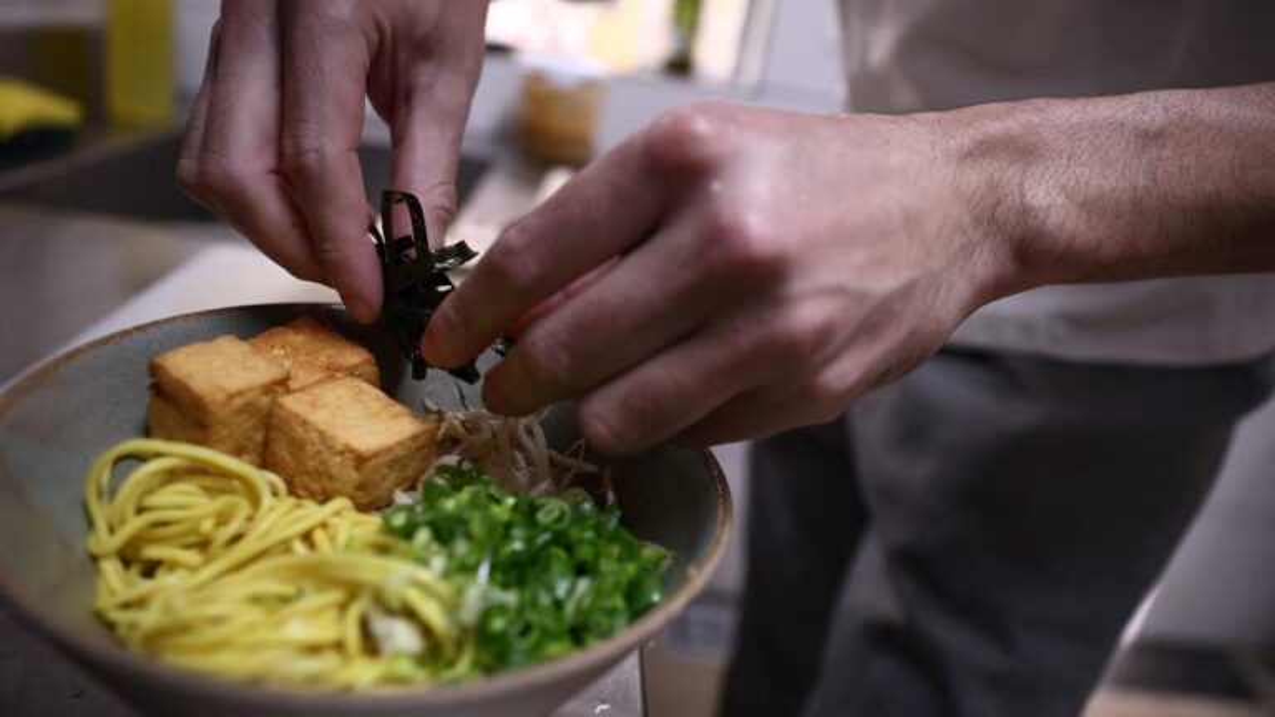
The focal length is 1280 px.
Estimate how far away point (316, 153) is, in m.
0.34
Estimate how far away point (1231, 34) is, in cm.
43.9
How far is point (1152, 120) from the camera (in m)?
0.33
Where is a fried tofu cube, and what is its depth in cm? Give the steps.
Pixel: (347, 442)
Opposite edges: (268, 435), (432, 452)
Apparent size = sqrt((432 - 268)^2 + (452 - 435)^2) = 165 px
Actual size ≈ 4.2 cm
Distance = focal length * actual size / apparent size = 1280 * 4.2 / 165 = 32.6 cm
